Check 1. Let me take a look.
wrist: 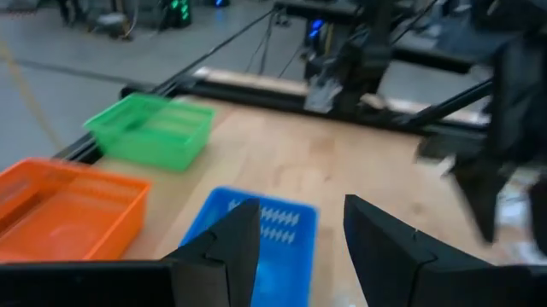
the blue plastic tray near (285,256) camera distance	29.9 centimeters.
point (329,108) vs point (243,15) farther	Point (243,15).
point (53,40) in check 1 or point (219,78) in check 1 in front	Point (219,78) in check 1.
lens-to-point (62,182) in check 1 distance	31.3 centimeters.
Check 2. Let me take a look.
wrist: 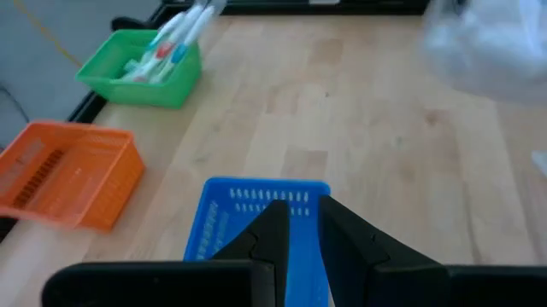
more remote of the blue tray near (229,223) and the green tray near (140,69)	The green tray.
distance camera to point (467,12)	11.3 centimeters.
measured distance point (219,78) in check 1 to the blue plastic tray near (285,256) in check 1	48.7 centimeters.
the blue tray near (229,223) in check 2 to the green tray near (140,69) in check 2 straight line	26.6 centimeters.
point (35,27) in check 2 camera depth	243.9 centimeters.
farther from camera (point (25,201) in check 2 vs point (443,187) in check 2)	Point (25,201) in check 2.
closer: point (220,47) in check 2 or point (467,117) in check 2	Point (467,117) in check 2.
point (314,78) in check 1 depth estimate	66.0 centimeters.
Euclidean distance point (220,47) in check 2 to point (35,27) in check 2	300.2 centimeters.
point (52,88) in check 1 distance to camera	234.1 centimeters.
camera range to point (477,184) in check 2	27.3 centimeters.
